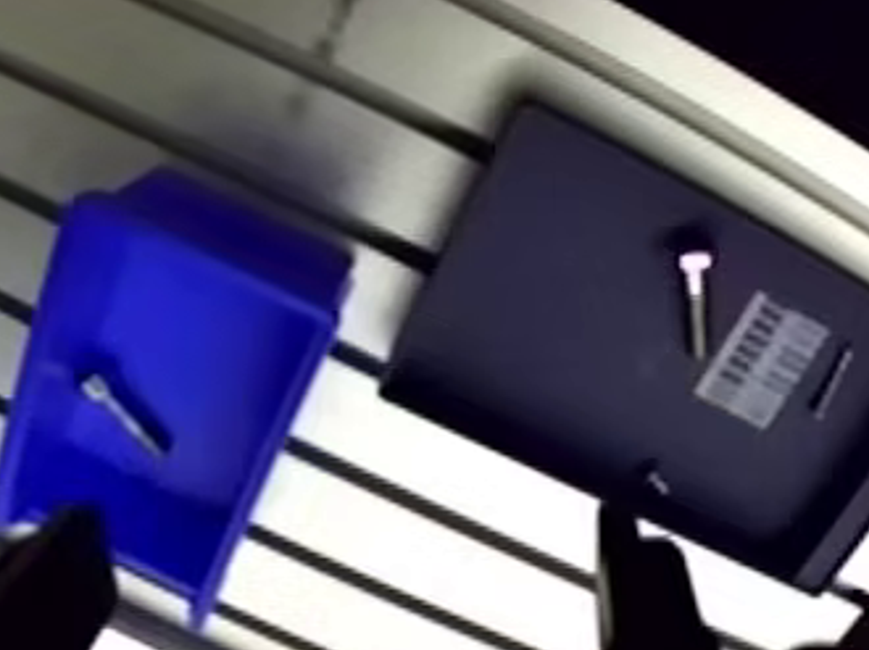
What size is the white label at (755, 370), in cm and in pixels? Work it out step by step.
Actual size ≈ 5.0 cm
Edge pixels: (729, 412), (795, 310)
Apparent size = √((795 - 729)² + (412 - 310)²) = 121 px
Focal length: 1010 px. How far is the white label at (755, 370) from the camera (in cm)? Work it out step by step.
Depth = focal length · actual size / apparent size = 1010 · 5.0 / 121 = 41.7 cm
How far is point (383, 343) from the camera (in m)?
0.409
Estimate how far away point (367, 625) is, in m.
0.467
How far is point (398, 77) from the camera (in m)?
0.363
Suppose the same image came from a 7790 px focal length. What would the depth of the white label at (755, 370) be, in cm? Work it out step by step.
Depth = focal length · actual size / apparent size = 7790 · 5.0 / 121 = 321.9 cm
